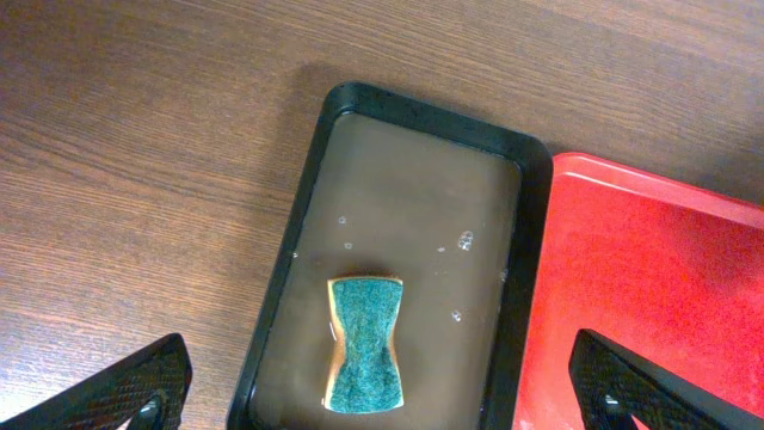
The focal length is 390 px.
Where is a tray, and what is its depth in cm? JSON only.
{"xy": [427, 184], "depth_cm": 32.9}
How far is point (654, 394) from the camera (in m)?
0.07
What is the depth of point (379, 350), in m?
0.27
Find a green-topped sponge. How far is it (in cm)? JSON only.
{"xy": [364, 392], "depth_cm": 26.6}
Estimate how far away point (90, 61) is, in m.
0.31
